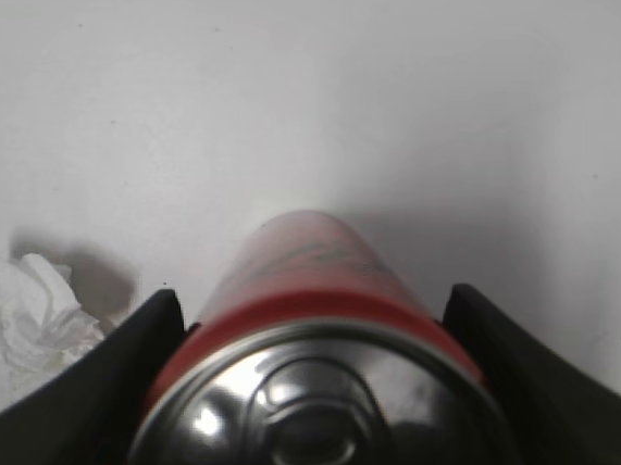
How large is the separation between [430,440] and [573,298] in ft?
0.530

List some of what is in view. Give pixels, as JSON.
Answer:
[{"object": "cola", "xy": [309, 275]}]

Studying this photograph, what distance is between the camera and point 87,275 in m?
0.206

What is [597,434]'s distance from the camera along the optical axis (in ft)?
0.221

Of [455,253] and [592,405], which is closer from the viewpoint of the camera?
[592,405]

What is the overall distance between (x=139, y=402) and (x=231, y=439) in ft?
0.076

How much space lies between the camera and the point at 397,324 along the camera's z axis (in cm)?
7.6

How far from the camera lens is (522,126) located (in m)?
0.201

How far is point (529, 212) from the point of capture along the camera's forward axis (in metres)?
0.206

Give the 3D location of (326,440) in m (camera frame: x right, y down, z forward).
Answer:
(0.002, 0.028, 0.074)

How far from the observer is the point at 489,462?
0.255 ft

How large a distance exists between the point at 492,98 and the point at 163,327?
0.152 meters

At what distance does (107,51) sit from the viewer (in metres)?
0.194

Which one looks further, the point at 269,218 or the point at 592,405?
the point at 269,218

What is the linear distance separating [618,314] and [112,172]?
0.204 m

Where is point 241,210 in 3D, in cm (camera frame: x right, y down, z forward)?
(-2.6, -0.9, 20.4)

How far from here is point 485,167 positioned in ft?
0.666
